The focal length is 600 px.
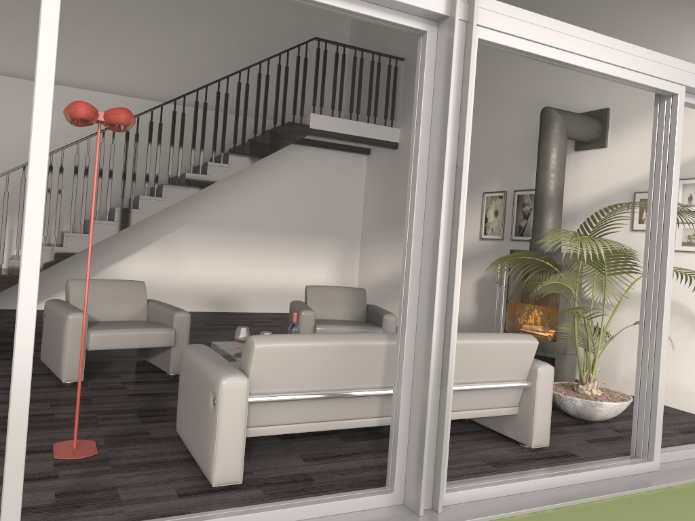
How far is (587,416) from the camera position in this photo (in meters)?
4.38

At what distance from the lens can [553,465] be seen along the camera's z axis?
3.43m

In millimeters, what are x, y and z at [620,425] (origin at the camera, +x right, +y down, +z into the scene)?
(1998, 1374, 4399)

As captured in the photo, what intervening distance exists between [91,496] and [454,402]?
1.95 m

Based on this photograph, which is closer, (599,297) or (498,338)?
(498,338)

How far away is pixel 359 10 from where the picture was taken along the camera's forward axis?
256cm

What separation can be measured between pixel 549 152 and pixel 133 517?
183 inches

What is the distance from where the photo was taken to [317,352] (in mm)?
2964

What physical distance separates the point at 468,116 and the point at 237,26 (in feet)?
27.5

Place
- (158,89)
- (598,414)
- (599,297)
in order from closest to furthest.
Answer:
(598,414), (599,297), (158,89)

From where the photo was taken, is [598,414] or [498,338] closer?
[498,338]

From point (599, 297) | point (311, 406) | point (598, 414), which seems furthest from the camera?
point (599, 297)

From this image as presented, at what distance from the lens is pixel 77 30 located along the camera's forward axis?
29.6 feet

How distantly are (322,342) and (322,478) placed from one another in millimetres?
685

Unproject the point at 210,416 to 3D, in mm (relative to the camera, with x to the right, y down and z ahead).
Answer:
(-641, 838, 2806)

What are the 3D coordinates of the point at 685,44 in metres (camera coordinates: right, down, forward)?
(2.91, -1.66, 5.18)

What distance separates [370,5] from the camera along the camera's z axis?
8.48 ft

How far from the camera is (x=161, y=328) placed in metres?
4.70

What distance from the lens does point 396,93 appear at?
9.46m

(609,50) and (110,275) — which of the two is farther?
(110,275)

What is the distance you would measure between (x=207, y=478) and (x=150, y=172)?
6502 millimetres

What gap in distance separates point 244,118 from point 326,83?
3.14 m

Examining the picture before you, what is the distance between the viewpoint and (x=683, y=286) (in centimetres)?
505
